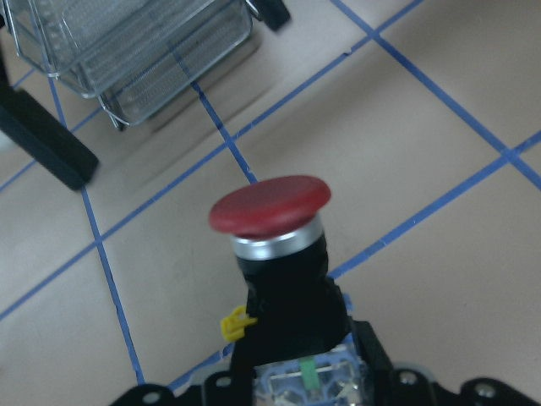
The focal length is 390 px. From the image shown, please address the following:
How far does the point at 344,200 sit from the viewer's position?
1.485 feet

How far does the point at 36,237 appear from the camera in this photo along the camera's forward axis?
0.62 m

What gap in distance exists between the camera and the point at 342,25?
549mm

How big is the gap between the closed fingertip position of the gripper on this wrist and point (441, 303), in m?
0.27

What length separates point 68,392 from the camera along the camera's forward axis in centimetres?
49.7

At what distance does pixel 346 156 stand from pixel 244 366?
380 mm

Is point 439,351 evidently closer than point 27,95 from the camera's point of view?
No

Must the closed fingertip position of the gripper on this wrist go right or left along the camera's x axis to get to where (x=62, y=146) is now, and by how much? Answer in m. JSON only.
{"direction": "left", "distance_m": 0.158}

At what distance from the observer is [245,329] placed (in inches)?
4.94

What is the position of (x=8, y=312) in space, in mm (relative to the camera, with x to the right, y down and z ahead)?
(-397, 162, 587)

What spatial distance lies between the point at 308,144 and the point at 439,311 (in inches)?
9.69

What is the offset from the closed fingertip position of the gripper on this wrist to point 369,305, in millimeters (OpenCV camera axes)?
(87, 46, 241)

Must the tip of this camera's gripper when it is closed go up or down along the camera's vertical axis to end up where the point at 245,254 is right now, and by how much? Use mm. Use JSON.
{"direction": "up", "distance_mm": 43}

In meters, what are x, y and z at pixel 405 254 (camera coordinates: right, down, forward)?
(0.137, 0.051, 0.407)

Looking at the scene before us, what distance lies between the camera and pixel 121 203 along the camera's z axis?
0.58 metres

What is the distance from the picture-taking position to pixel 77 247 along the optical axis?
0.58m

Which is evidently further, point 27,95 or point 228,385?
point 27,95

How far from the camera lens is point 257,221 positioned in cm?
10.7

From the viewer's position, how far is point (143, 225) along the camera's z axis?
551mm

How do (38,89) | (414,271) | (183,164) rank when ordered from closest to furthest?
(414,271) < (183,164) < (38,89)

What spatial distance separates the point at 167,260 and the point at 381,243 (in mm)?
273

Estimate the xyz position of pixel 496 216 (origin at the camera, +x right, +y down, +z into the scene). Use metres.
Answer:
(0.221, 0.012, 0.387)

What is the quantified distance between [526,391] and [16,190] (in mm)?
776

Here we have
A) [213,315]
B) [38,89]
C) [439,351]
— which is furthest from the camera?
[38,89]

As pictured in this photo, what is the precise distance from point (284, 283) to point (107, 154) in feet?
1.94

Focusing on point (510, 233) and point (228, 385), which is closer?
point (228, 385)

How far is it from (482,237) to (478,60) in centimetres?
21.4
